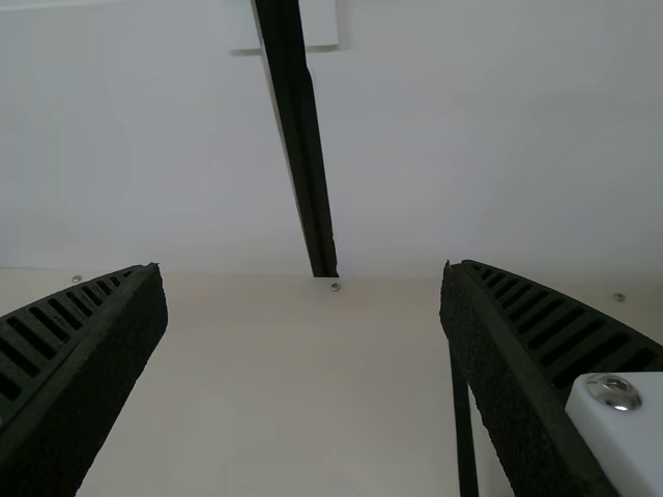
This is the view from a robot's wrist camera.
Q: How far from the camera would you say the spot at pixel column 336, row 177 is?
1. 146 centimetres 2. 48 centimetres 3. 83 centimetres
A: 2
Q: The spot at pixel column 455, row 397 — depth?
1. 49 centimetres 2. 78 centimetres
A: 1
Q: quick q: the spot at pixel column 94, row 253 under 40 centimetres from the cam?
1. Yes 2. No
A: 2
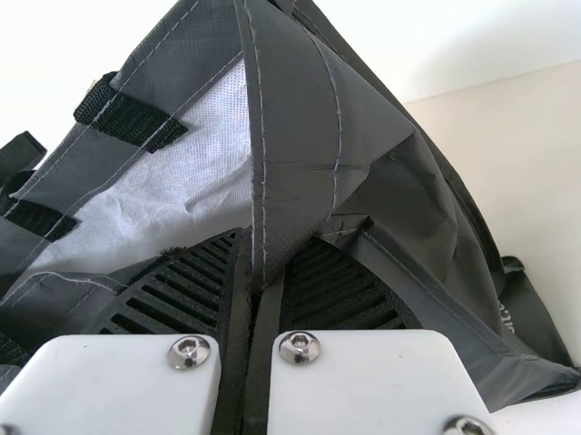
Q: How far from the camera would you say the spot at pixel column 407, row 102 is?
1. 16 centimetres 2. 54 centimetres 3. 24 centimetres 4. 36 centimetres
A: 2
Q: The spot at pixel column 24, row 119 — depth?
1. 52 centimetres 2. 31 centimetres 3. 87 centimetres
A: 3
Q: quick q: the spot at pixel column 386, row 33 under 80 centimetres from the cam?
1. No 2. Yes
A: 2
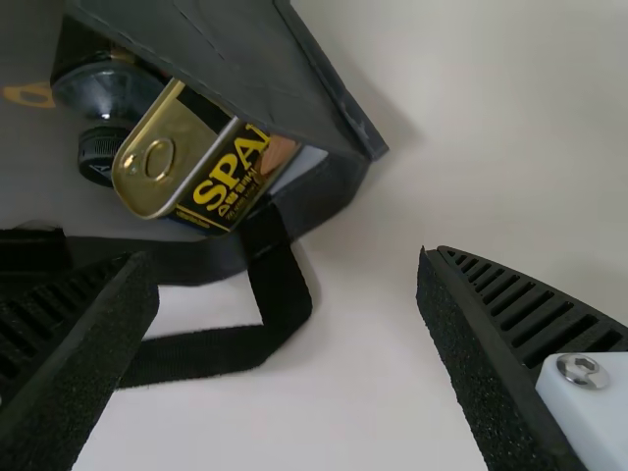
Q: How far from the camera would you say the spot at pixel column 372, row 275 is?
1. 18 centimetres 2. 6 centimetres 3. 10 centimetres
A: 1
Q: The spot at pixel column 244, row 404 — depth?
1. 12 centimetres 2. 7 centimetres 3. 19 centimetres 4. 4 centimetres
A: 3
Q: quick q: the spot at pixel column 178, row 166 under 9 centimetres from the cam?
1. No 2. Yes
A: 1
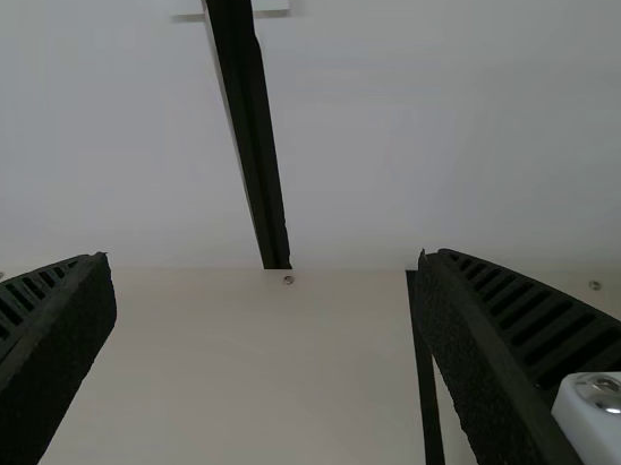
Q: How far from the camera would you say the spot at pixel column 613, row 165 is?
1. 87 centimetres 2. 306 centimetres 3. 163 centimetres 4. 46 centimetres
A: 4
Q: The spot at pixel column 314, row 338 — depth?
1. 116 centimetres 2. 55 centimetres 3. 26 centimetres
A: 2
Q: quick q: the spot at pixel column 567, row 173 under 70 centimetres from the cam?
1. Yes 2. No
A: 1
